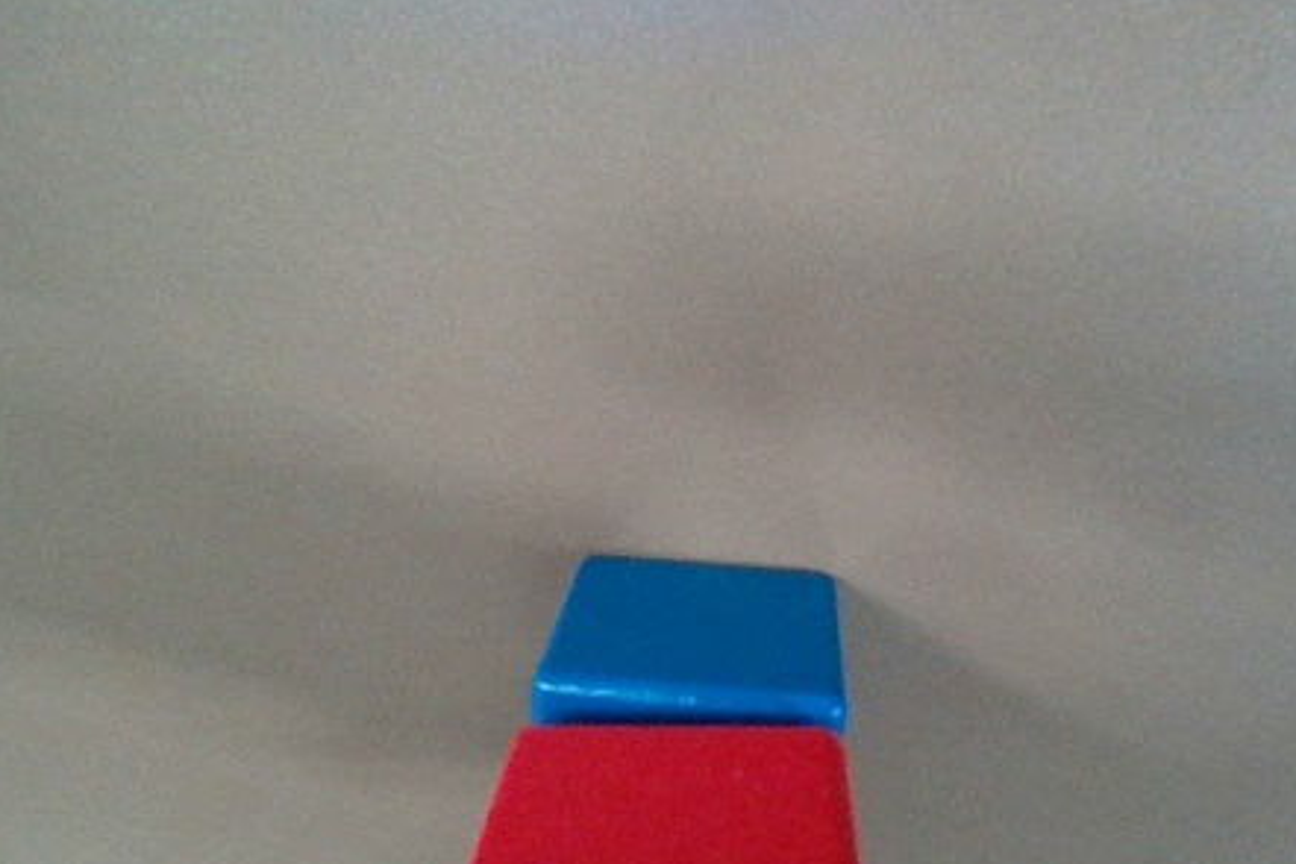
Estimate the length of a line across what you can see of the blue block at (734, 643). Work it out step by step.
True size ≈ 4.8 cm
Opposite edges: (554, 640), (839, 645)
Apparent size = √((839 − 554)² + (645 − 640)²) = 285 px
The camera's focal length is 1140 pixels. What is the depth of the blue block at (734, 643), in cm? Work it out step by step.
Distance = focal length × true size ÷ apparent size = 1140 × 4.8 ÷ 285 = 19.2 cm
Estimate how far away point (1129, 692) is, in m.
0.230
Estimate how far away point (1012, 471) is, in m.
0.212
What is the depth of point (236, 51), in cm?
18.7
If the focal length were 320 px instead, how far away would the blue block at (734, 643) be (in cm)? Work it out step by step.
Distance = focal length × true size ÷ apparent size = 320 × 4.8 ÷ 285 = 5.4 cm
